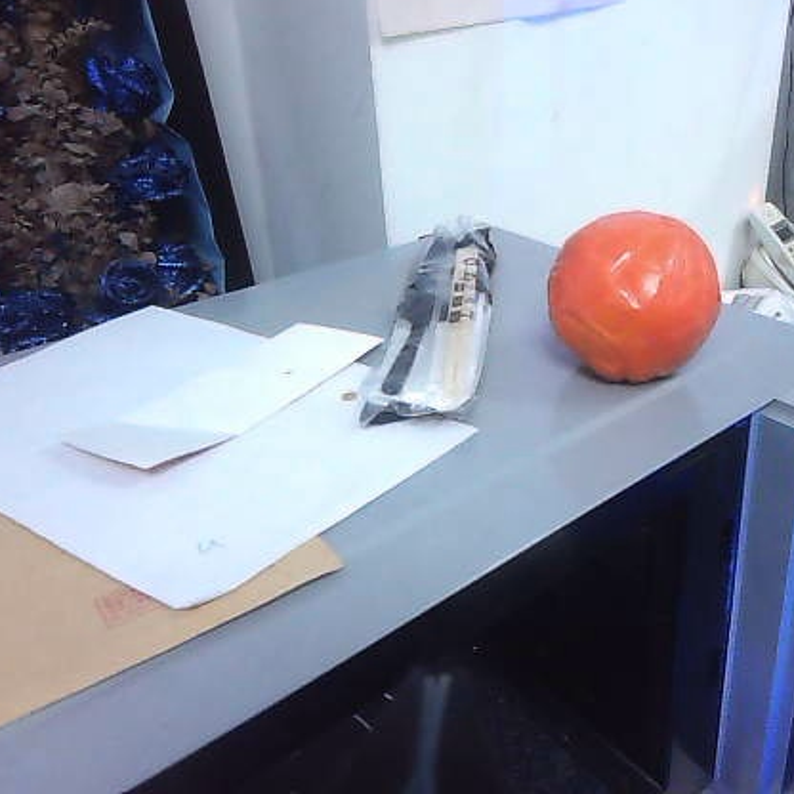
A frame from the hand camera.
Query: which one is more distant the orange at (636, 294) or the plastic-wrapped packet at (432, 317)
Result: I think the plastic-wrapped packet.
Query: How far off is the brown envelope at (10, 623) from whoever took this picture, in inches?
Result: Depth: 10.0in.
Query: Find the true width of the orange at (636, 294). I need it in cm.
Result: 7.3cm or so.
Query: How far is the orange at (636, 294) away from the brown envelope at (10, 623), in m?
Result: Best guess: 0.241m.
